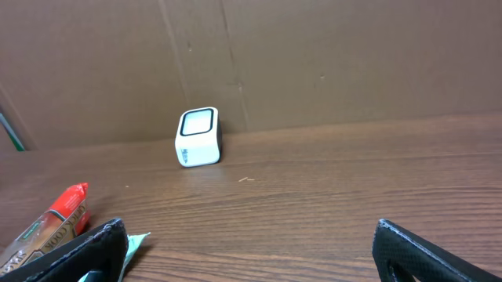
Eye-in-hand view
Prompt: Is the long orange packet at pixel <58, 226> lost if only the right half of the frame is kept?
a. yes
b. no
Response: a. yes

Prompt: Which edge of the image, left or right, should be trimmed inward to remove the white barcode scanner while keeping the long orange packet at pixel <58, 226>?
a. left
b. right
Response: b. right

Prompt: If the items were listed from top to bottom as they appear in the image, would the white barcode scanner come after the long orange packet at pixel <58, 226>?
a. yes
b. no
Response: b. no

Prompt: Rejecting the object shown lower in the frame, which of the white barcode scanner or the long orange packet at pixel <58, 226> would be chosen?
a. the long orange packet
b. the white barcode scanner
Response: b. the white barcode scanner

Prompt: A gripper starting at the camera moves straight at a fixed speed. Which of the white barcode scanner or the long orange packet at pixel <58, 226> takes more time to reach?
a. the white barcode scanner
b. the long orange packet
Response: a. the white barcode scanner

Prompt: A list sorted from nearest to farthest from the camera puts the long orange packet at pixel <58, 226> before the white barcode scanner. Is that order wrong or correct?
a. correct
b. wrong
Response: a. correct

